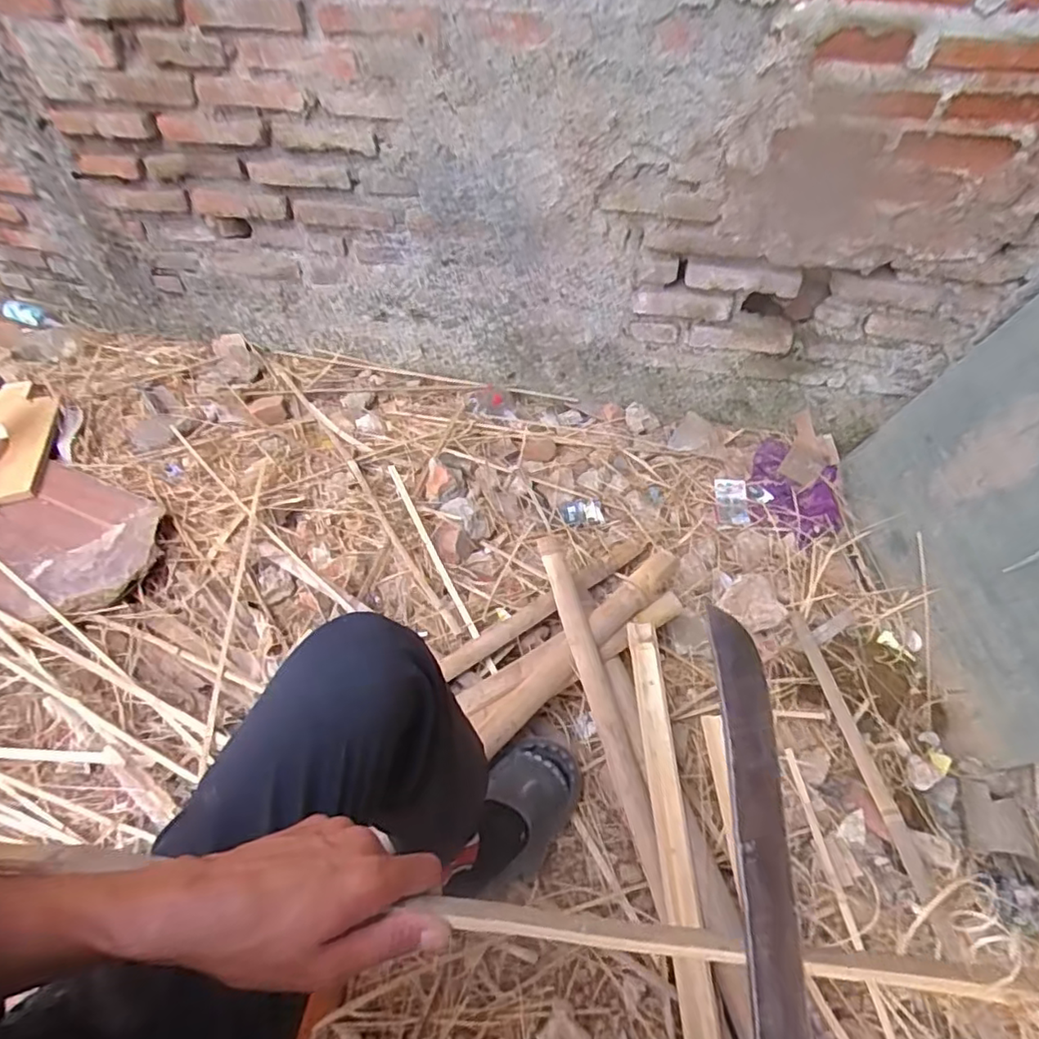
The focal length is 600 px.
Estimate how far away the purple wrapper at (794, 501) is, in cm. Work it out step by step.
Endpoints: (762, 441), (837, 532)
Physical size ≈ 25.2 cm
Apparent size = √((837 - 762)² + (532 - 441)²) = 118 px
Distance from the camera = focal length · physical size / apparent size = 600 · 25.2 / 118 = 128.1 cm
